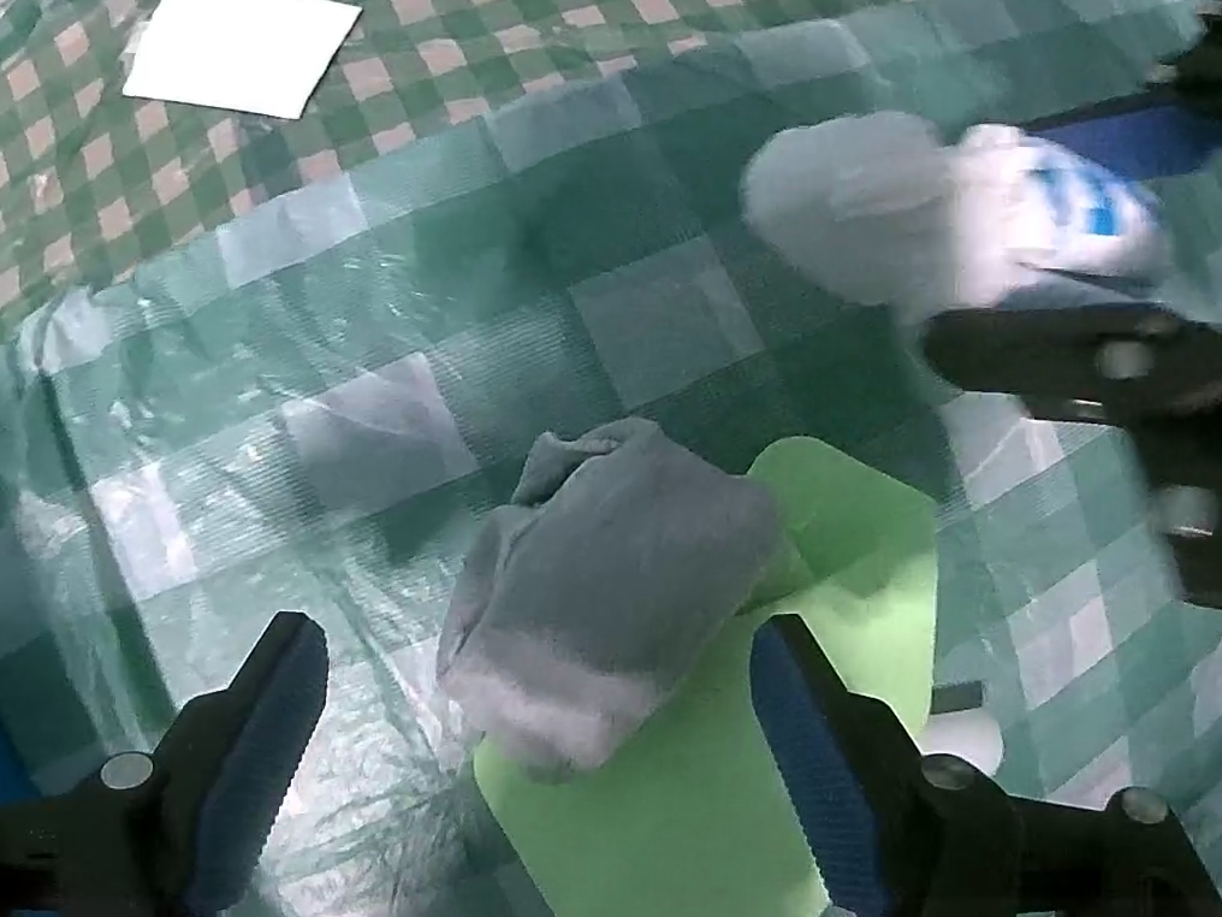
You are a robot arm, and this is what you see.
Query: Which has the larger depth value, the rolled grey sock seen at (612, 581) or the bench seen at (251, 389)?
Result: the bench
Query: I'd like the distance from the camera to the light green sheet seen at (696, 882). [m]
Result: 0.147 metres
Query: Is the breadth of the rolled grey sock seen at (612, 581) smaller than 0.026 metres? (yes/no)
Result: no
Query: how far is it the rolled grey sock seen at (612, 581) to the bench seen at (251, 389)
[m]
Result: 0.092 metres
